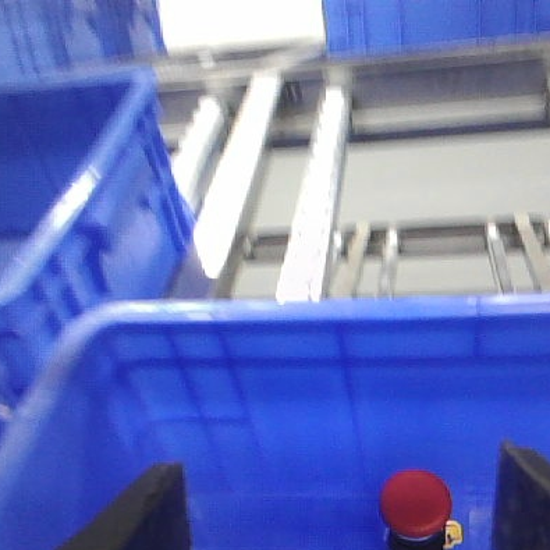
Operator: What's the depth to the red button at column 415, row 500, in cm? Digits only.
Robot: 36.5
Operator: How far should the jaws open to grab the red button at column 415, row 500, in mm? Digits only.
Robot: 37
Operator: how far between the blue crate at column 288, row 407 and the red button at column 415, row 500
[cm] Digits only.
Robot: 8.9
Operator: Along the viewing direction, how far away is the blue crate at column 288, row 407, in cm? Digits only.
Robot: 39.7
